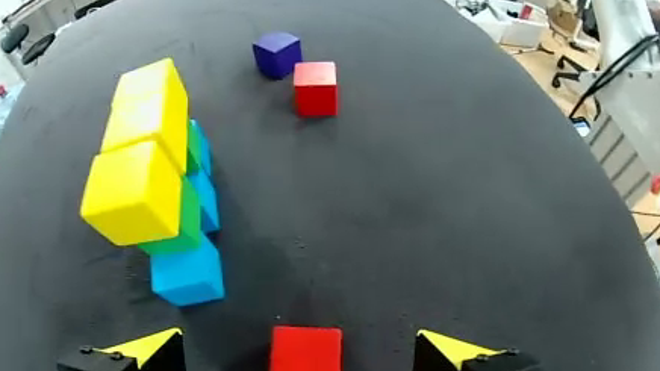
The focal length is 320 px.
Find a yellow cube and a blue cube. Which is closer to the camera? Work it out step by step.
Yellow cube: pixel (133, 190), depth ≈ 10.2 cm
Blue cube: pixel (208, 197), depth ≈ 18.8 cm
Depths: 10.2 < 18.8
Answer: yellow cube
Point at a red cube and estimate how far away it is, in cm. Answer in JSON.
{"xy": [305, 356], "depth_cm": 12.8}
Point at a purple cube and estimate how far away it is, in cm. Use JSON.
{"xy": [277, 52], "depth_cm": 23.6}
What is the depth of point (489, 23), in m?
1.351
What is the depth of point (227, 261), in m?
0.184
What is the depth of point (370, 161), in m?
0.209
